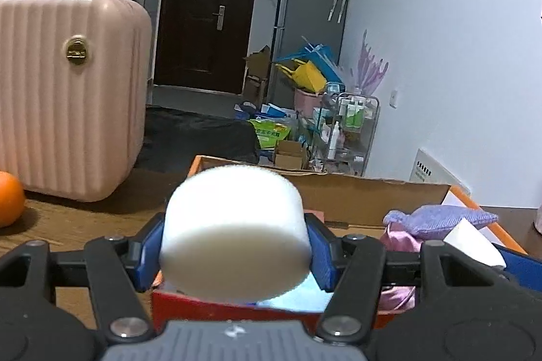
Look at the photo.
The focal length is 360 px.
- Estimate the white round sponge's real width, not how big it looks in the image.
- 2.0 inches
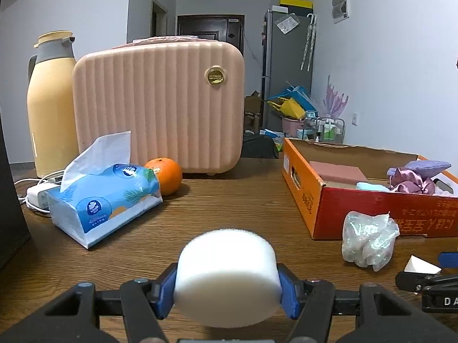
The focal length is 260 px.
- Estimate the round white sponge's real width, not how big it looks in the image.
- 2.0 inches
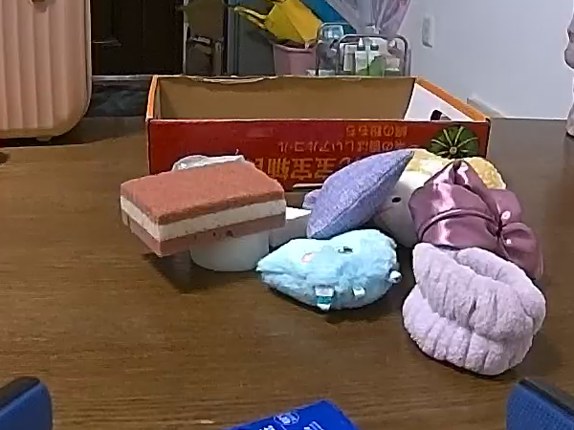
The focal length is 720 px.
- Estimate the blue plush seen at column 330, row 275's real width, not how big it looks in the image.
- 1.8 inches
